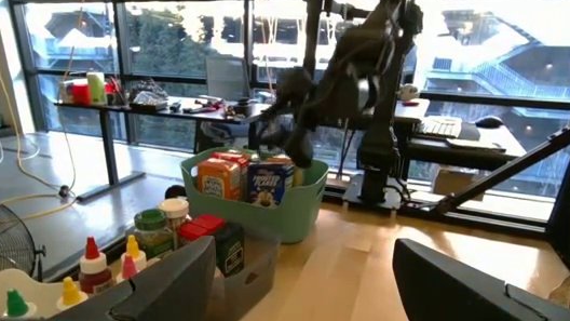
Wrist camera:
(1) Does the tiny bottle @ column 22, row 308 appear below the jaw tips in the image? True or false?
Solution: True.
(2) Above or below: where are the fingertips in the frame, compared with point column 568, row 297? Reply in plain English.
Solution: The fingertips appear above point column 568, row 297 in the frame.
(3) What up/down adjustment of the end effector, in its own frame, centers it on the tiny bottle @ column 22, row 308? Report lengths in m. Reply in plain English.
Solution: It's 0.148 meters down.
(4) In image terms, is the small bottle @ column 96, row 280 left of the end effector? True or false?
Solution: True.
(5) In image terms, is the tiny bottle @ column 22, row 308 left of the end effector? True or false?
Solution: True.
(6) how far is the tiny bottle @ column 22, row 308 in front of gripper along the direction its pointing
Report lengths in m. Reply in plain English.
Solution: I'd say 0.157 meters.
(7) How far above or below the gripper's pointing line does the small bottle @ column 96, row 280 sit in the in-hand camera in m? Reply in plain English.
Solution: 0.173 meters down in the tool frame.
